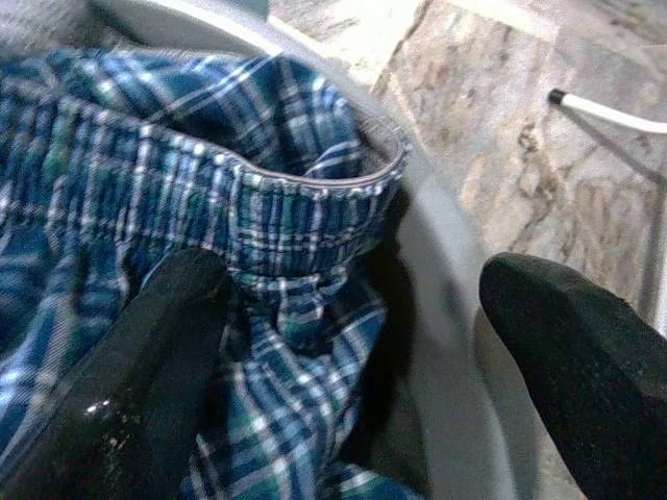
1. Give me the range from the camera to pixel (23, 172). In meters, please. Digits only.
0.091
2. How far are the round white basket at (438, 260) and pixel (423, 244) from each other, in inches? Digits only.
0.3
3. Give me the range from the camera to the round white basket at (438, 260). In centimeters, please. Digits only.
12.1
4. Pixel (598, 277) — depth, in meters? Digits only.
0.798
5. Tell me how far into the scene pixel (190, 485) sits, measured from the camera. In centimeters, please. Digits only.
8.4
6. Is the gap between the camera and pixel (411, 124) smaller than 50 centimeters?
Nope
